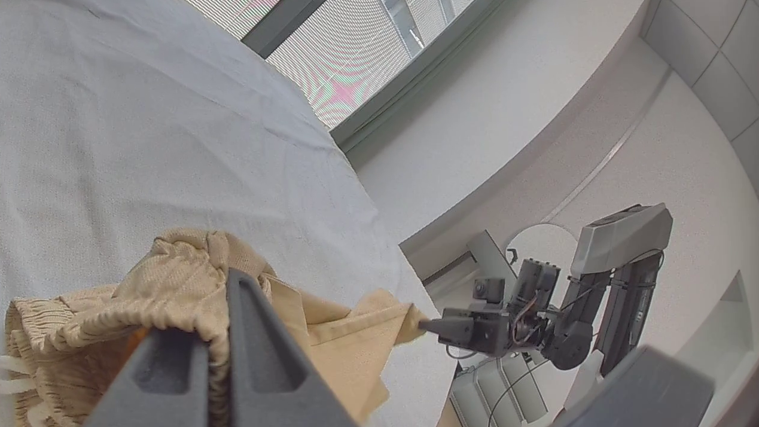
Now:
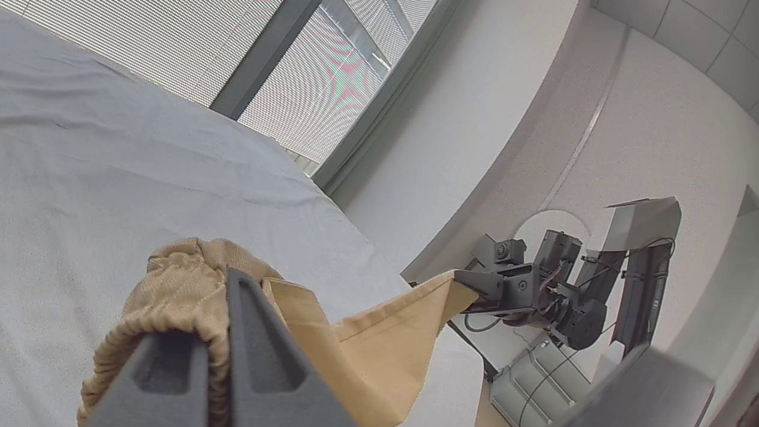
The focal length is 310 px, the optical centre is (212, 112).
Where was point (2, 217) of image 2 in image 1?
[18, 76]
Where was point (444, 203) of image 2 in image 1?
[453, 188]
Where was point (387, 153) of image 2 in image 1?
[408, 126]
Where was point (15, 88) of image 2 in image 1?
out of view
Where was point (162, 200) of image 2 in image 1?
[185, 103]
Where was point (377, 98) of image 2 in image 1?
[409, 68]
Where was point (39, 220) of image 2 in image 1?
[57, 88]
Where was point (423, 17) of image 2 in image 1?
[469, 0]
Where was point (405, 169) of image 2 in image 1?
[422, 146]
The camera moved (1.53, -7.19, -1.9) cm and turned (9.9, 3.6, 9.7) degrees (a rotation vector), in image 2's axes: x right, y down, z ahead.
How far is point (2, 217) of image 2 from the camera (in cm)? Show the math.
Same point in image 1: (18, 76)
Lens distortion: too large to triangulate
Depth ≈ 30.5 cm
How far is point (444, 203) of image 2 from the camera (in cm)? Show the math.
Same point in image 1: (453, 188)
Lens distortion: too large to triangulate
Depth ≈ 159.1 cm
